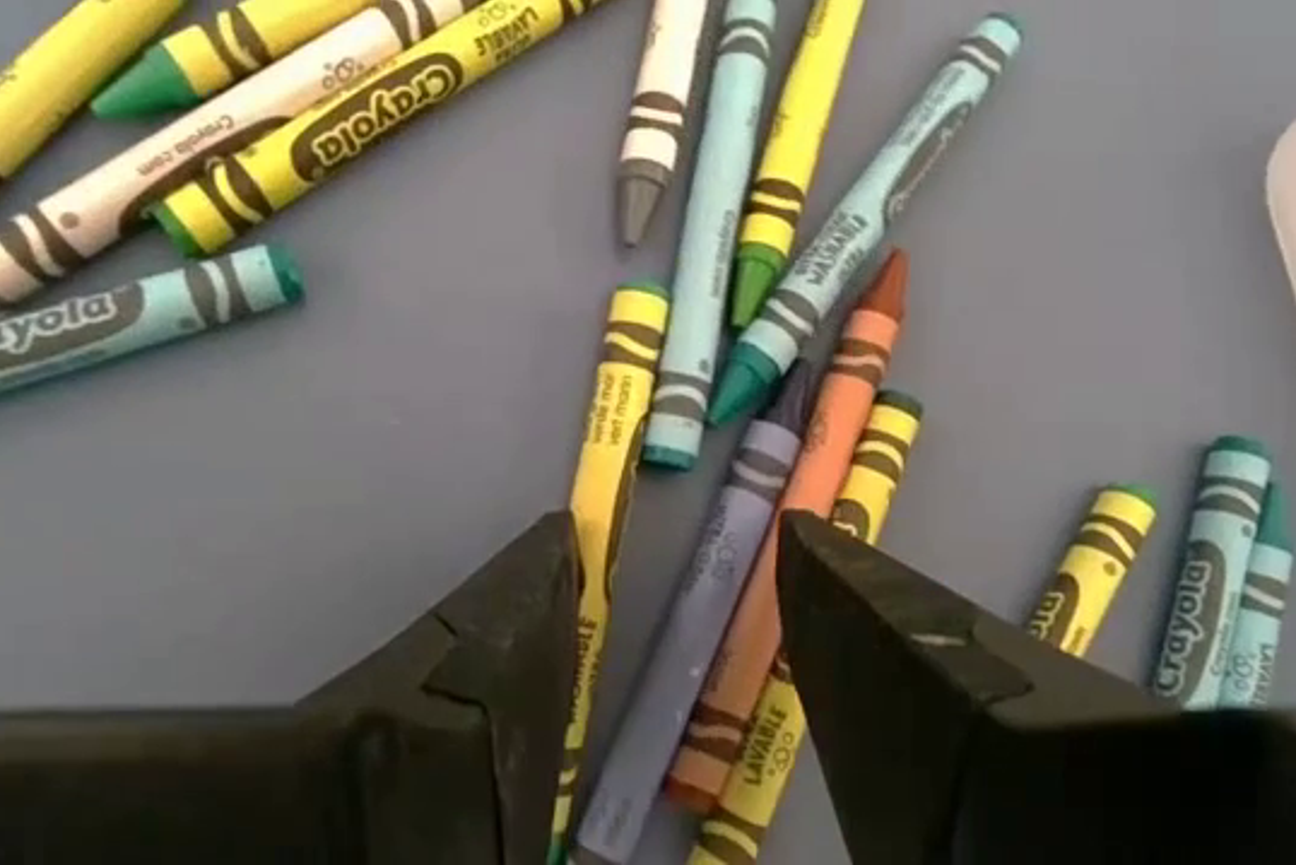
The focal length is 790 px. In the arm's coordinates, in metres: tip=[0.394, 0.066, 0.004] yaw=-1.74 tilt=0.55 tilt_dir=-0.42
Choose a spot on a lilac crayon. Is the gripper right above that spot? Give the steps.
Lilac crayon: at (704, 596)
Where the gripper would land: (661, 559)
Gap right in the picture ≈ 0.006 m
Gap up in the picture ≈ -0.005 m
Picture right, in the arm's axes = (cos(yaw), sin(yaw)) = (cos(-1.74), sin(-1.74)) = (-0.168, -0.986)
Picture up, in the arm's axes = (-sin(yaw), cos(yaw)) = (0.986, -0.168)
Move = gap right × picture right + gap up × picture up = 0.006 × (-0.168, -0.986) + (-0.005) × (0.986, -0.168) = (-0.006, -0.005) m
Goal = tip + move = (0.394, 0.066) + (-0.006, -0.005) = (0.388, 0.061) m
Distance to move = √((-0.006)² + (-0.005)²) = 0.008 m
Lined up (within 0.02 m)? 0.008 < 0.02, so yes
